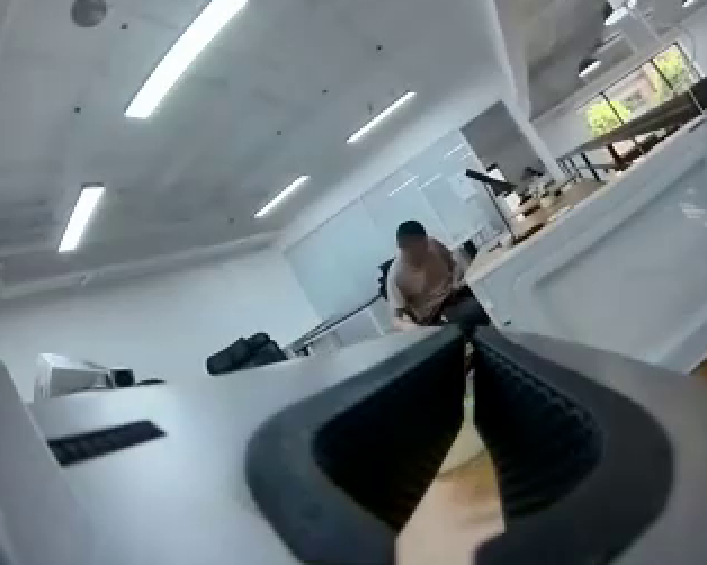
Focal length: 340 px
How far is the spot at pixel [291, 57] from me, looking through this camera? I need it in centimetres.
About 357.6 centimetres.

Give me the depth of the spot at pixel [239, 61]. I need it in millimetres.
About 3300 millimetres.

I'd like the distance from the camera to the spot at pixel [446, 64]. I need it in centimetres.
About 463.8 centimetres.

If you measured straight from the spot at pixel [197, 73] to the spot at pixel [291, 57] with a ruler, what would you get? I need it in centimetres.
About 111.2 centimetres.

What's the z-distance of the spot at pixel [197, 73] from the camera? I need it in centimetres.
About 318.5 centimetres.

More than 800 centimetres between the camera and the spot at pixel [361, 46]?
Nope.

